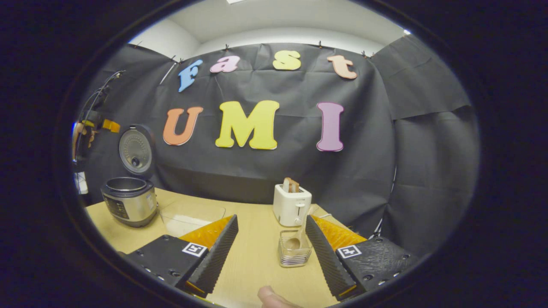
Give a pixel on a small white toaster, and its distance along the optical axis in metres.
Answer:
[291,206], 0.506 metres

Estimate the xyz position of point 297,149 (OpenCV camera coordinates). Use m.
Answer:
(0.140, -0.105, 0.713)

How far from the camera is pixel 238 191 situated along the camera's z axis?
30.57 inches

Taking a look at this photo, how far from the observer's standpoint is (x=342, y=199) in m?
0.714

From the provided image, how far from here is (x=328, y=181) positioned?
740mm

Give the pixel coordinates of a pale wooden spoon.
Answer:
[298,236]

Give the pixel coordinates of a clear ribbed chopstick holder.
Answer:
(294, 255)

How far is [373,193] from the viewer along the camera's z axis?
0.632 m

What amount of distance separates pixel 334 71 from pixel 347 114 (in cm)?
38.2

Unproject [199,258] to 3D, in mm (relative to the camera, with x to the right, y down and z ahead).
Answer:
(-41, 61, 57)

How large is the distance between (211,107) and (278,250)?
0.909m

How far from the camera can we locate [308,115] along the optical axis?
69.7cm

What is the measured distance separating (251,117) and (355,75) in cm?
79.1

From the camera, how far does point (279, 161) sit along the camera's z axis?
731mm

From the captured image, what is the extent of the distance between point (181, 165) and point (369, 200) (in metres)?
1.152

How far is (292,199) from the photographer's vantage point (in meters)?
0.504

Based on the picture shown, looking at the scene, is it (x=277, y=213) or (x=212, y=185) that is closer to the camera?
(x=277, y=213)

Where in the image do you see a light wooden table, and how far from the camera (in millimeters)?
[257, 253], 336 millimeters

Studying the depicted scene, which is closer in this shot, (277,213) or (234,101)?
(277,213)

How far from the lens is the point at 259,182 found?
756 millimetres

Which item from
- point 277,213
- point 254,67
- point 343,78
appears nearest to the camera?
point 277,213
